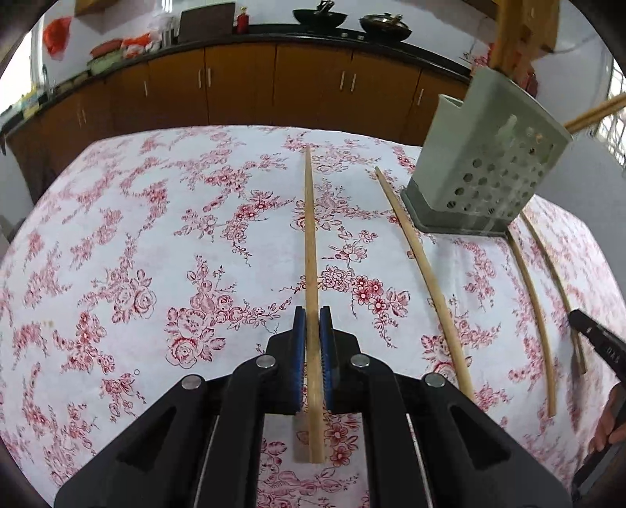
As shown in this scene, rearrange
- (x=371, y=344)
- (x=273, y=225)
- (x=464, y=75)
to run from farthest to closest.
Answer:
1. (x=464, y=75)
2. (x=273, y=225)
3. (x=371, y=344)

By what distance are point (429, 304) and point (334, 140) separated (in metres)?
0.217

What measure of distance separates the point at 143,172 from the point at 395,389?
281 mm

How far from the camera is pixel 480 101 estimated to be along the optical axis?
99 mm

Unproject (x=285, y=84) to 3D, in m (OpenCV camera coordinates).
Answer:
(-0.140, -0.885, 1.025)

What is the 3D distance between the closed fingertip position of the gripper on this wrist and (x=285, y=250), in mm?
51

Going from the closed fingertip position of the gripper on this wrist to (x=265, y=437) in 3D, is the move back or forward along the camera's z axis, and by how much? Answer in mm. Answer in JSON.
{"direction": "back", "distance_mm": 41}

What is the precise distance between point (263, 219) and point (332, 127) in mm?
1275

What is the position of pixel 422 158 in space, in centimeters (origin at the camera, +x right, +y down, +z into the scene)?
(9.4, -8.2, 18.0)

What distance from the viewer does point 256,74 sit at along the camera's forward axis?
965 millimetres

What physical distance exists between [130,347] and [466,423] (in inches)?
6.27

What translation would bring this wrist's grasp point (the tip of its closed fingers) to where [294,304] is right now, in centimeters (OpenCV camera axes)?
(-1.0, -0.6, 0.6)

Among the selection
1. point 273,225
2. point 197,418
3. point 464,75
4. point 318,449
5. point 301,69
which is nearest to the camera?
point 197,418

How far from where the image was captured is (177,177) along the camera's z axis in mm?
199

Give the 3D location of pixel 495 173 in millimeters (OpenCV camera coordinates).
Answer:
(144, -63, 141)

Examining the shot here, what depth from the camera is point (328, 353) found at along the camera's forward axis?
81mm

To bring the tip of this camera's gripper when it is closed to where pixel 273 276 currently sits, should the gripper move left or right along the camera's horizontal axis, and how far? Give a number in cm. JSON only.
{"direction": "left", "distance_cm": 2.3}

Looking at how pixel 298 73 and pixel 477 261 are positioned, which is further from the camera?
pixel 298 73

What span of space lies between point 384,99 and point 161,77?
1268mm

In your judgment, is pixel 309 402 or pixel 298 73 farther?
pixel 298 73

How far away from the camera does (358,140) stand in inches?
10.98

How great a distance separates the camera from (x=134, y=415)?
0.258 ft

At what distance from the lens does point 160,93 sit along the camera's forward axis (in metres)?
0.961

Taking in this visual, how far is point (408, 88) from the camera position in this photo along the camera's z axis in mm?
1002

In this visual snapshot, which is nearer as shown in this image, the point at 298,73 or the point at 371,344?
the point at 371,344

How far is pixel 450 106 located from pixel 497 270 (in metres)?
0.147

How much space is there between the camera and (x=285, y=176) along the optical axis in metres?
0.210
